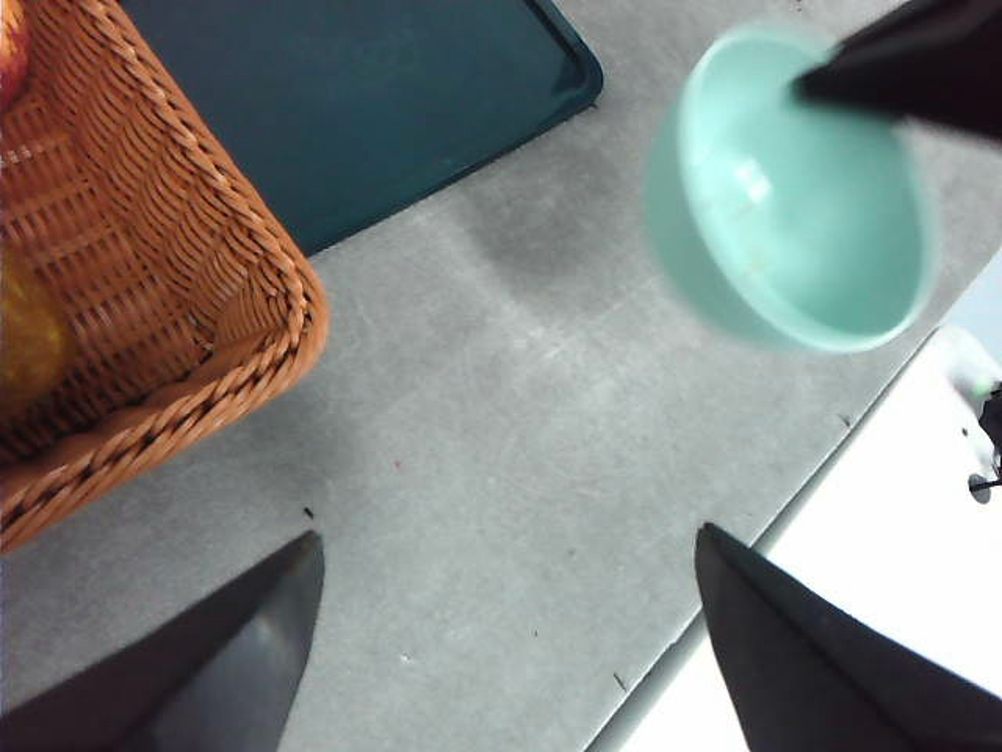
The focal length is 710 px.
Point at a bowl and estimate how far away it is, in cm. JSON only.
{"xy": [791, 188], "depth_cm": 29.6}
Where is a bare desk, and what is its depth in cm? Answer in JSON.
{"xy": [517, 472], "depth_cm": 34.2}
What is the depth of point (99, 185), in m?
0.298
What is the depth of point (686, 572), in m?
0.360
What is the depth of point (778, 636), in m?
0.090
